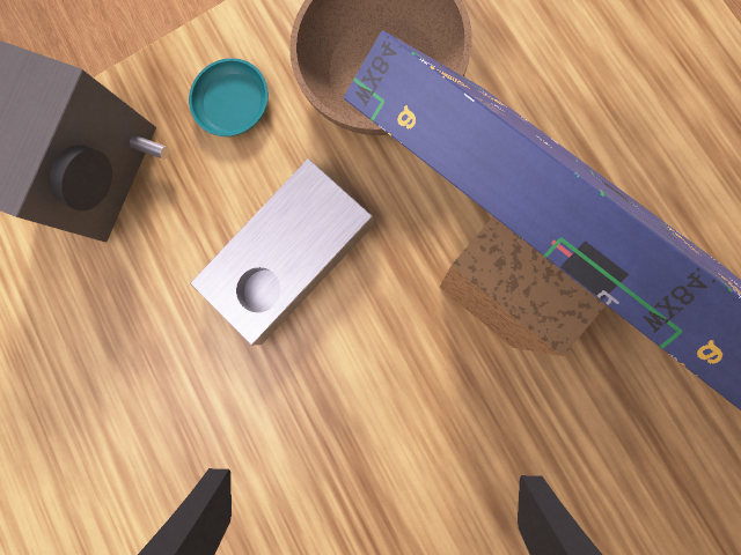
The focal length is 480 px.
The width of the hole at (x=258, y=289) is 2.8cm.
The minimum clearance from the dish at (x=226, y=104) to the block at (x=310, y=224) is 4.7cm.
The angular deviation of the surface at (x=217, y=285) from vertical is 90°.
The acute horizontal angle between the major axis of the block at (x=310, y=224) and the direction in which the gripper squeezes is 48°.
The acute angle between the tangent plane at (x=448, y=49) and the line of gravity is 41°.
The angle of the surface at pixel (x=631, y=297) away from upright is 62°.
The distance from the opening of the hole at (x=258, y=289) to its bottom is 1.3cm.
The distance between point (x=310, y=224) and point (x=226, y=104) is 11.1cm.
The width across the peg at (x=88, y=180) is 3.7cm.
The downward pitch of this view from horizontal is 82°.
